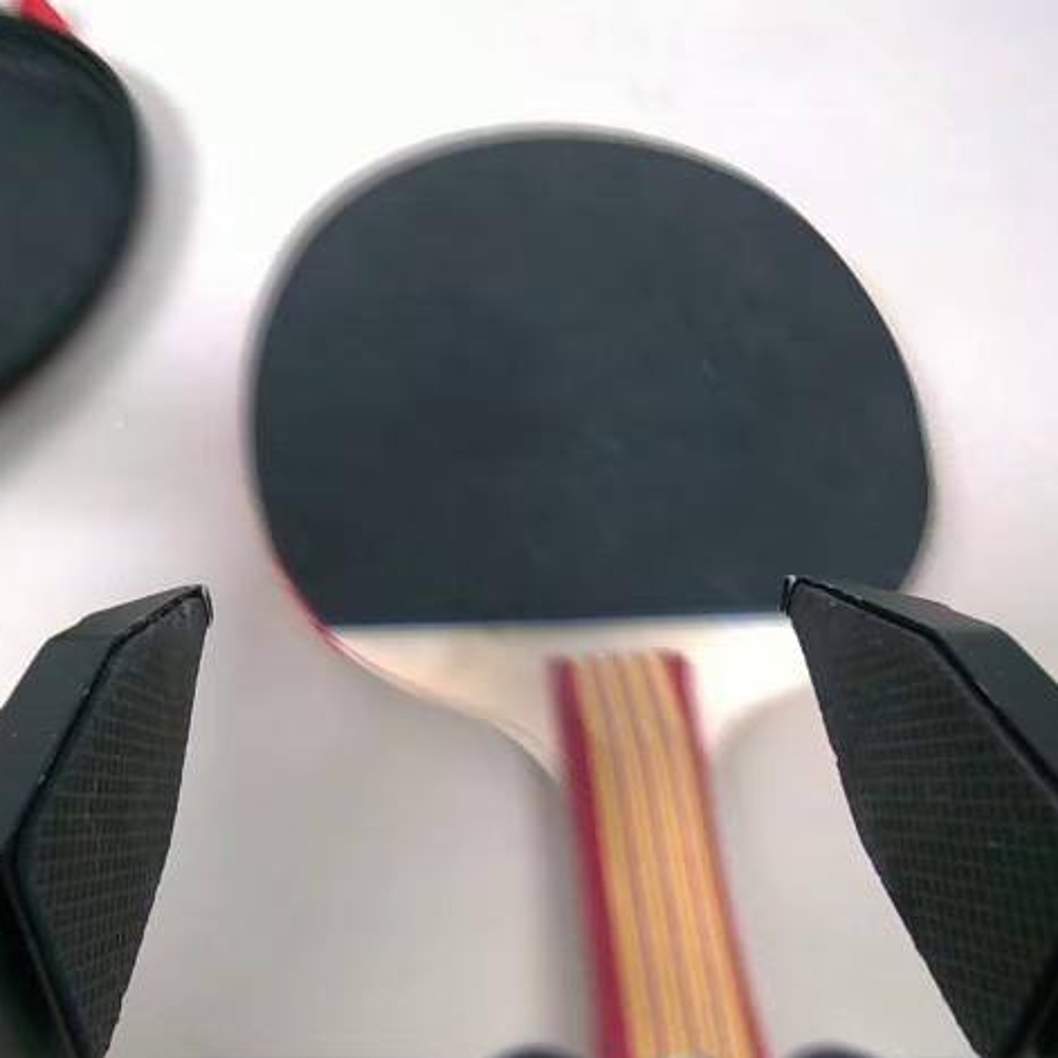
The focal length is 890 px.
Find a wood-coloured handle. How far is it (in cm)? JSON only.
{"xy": [668, 978], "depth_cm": 13.6}
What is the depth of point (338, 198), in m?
0.24
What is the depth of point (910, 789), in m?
0.08
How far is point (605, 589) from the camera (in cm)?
17.8
